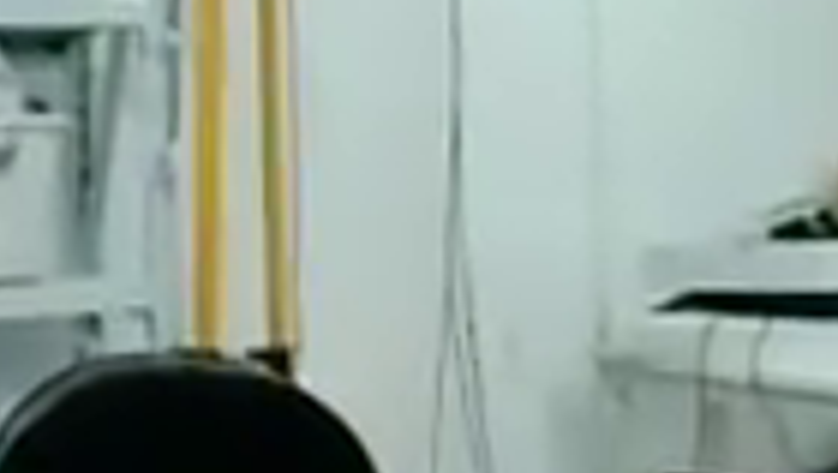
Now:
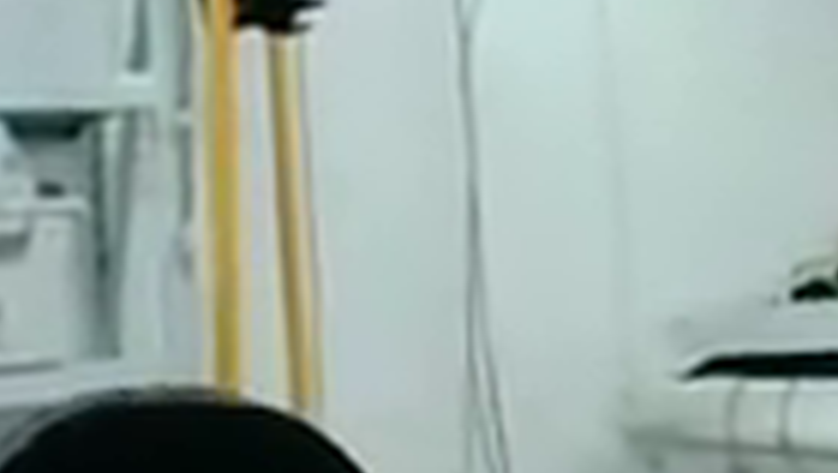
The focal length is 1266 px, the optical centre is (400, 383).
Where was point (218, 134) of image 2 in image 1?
[206, 53]
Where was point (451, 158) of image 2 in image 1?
[437, 84]
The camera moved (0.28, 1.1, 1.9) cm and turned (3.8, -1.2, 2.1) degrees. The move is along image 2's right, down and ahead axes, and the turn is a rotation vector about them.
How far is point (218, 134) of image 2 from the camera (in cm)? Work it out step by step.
Match in image 1: (206, 53)
Lens distortion: too large to triangulate
Depth ≈ 176.2 cm
